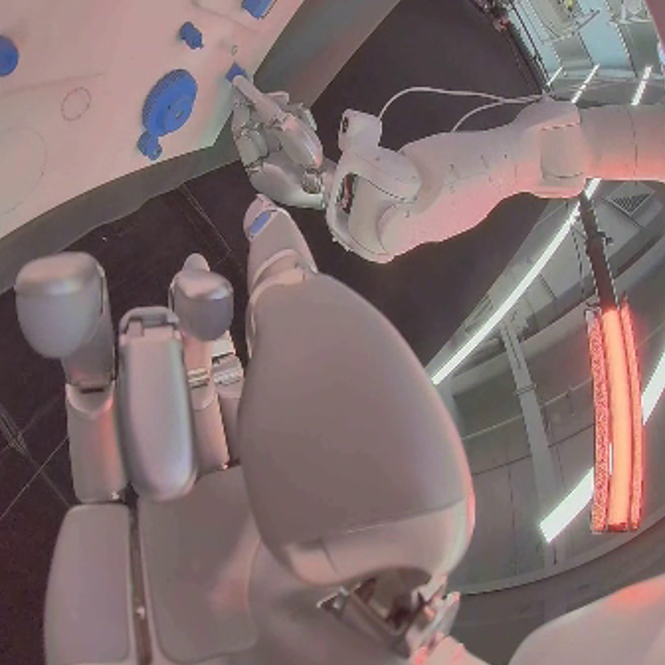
Estimate depth: the surface at (481, 244). [cm] Answer in a sentence. Measured from the camera, the surface at (481, 244) is 118.2 centimetres away.
the surface at (505, 357) further than 570 centimetres from cam
Reply YES or NO. NO
Is the surface at (513, 295) nearer to the point the photo was taken from than the surface at (218, 129)? Reply YES or NO. NO
Distance of the surface at (481, 276) relative to the surface at (481, 244), in cm? Answer in a sentence. Taking depth into account, the surface at (481, 244) and the surface at (481, 276) are 12.7 centimetres apart.
Please estimate how far the surface at (218, 129) lies from the surface at (513, 295). [cm] Answer in a sentence. The actual distance between the surface at (218, 129) and the surface at (513, 295) is close to 250.1 centimetres.
Depth estimate for the surface at (185, 64), please. [cm] Answer in a sentence. The camera sees the surface at (185, 64) at a depth of 16.5 centimetres.
What's the 3D distance the surface at (185, 64) to the surface at (62, 390), in cm? Answer in a sentence. The vector from the surface at (185, 64) to the surface at (62, 390) has a length of 65.7 centimetres.
For this image, determine the depth of the surface at (62, 390). [cm] Answer in a sentence. From where the picture was taken, the surface at (62, 390) is about 41.7 centimetres away.
